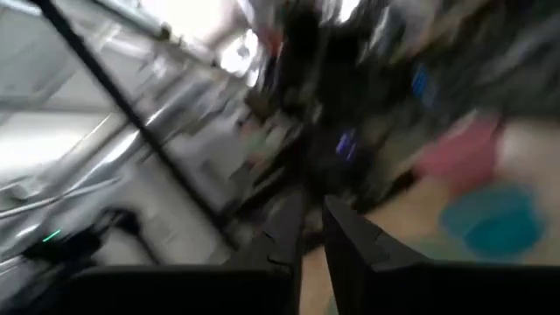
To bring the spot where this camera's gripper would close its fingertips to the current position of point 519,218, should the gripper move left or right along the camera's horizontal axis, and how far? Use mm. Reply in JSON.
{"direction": "right", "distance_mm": 294}

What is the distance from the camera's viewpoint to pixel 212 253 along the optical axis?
4676 mm

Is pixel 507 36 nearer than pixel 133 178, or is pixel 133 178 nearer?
pixel 507 36

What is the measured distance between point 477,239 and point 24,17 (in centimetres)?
307.0

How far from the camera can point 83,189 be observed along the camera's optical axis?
3982 millimetres

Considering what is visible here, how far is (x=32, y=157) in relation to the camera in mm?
3276

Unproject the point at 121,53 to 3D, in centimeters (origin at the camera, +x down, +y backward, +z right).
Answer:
(-120.7, -324.3, -184.5)

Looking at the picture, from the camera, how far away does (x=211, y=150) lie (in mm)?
4455

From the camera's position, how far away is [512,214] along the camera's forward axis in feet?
1.227

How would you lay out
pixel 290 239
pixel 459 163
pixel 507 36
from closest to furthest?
pixel 290 239 < pixel 459 163 < pixel 507 36

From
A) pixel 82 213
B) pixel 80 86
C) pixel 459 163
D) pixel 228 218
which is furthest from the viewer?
pixel 82 213

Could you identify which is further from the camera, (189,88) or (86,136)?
(189,88)

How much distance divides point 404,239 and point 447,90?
1884 mm

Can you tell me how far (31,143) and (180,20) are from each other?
215.6 centimetres

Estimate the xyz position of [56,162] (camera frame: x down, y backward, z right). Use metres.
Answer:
(0.042, -3.735, -2.985)

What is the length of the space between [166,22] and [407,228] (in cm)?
326.3

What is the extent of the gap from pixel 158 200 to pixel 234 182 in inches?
68.28

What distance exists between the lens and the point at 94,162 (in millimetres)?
4005

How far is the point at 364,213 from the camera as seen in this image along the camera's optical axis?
0.727m

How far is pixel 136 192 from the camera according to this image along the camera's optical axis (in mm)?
4496

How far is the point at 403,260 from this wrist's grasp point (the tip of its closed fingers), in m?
0.051

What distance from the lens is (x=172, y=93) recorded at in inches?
170.50

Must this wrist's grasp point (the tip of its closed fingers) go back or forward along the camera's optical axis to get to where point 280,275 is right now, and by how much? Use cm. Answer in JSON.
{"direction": "back", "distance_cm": 5.9}

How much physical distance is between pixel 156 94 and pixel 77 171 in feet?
4.975

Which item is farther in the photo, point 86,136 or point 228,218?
point 86,136

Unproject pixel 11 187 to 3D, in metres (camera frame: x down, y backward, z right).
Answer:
(0.333, -3.307, -3.162)

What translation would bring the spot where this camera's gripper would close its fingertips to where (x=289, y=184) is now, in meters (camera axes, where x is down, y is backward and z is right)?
(0.079, -1.004, 0.016)
